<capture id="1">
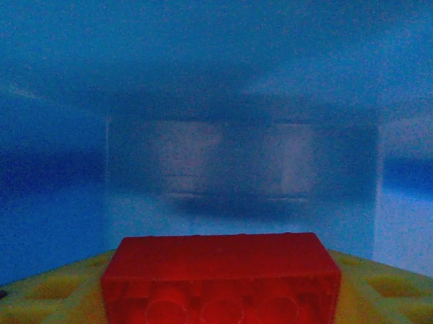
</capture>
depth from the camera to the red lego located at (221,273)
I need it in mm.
69 mm.
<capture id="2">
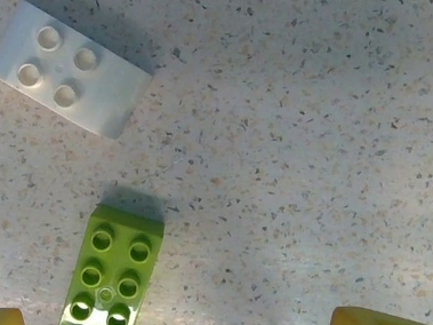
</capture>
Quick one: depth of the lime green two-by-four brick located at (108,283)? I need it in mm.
183 mm.
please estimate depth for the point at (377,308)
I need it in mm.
215 mm.
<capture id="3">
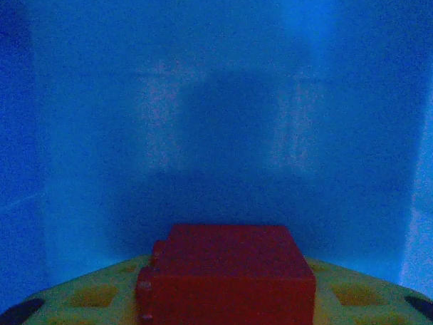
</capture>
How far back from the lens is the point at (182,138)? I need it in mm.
90 mm.
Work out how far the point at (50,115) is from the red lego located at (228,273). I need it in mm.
74 mm.
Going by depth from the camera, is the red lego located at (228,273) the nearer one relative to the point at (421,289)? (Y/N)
Y.
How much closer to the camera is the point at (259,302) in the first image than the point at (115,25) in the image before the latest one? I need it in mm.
119 mm.
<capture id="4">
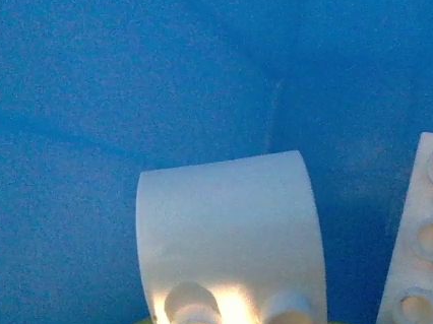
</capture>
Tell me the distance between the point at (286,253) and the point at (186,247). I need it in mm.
19 mm.
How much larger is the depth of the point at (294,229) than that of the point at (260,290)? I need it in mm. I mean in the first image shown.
56 mm.
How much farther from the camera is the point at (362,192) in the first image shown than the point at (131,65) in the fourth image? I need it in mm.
27 mm.
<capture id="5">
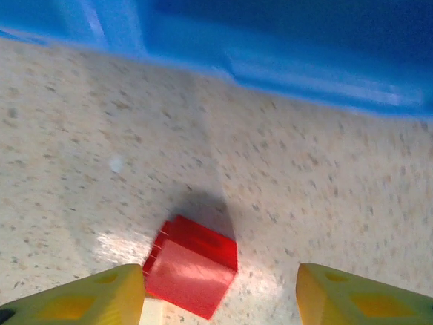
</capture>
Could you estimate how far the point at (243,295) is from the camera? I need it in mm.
173 mm.
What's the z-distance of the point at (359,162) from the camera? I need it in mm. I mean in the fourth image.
116 mm.
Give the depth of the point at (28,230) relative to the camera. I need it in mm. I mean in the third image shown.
91 mm.
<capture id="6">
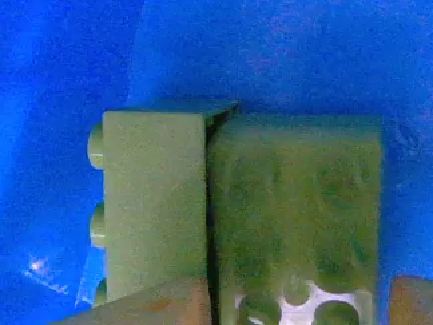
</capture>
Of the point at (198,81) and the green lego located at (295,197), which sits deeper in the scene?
The point at (198,81).
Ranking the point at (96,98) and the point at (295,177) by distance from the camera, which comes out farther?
The point at (96,98).
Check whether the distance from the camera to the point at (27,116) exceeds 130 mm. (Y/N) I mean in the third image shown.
N.
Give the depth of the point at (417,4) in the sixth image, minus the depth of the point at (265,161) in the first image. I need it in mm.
-21 mm.
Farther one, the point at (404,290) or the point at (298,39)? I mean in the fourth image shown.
The point at (298,39).
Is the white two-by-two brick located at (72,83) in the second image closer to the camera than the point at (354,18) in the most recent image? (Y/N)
N.
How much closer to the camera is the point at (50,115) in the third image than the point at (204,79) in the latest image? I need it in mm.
28 mm.
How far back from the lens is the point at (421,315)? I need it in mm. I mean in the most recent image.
73 mm.
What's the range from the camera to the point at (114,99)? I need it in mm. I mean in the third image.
89 mm.
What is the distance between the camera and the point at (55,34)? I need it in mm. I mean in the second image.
165 mm.
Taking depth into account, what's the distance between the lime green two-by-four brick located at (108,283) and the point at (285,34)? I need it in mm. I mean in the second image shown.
128 mm.
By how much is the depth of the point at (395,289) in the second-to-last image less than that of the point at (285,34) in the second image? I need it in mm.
123 mm.
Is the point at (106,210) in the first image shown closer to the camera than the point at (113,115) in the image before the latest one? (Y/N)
Y.
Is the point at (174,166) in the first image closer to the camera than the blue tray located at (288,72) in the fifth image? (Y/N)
N.
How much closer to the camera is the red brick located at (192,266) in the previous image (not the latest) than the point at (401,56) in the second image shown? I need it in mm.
62 mm.
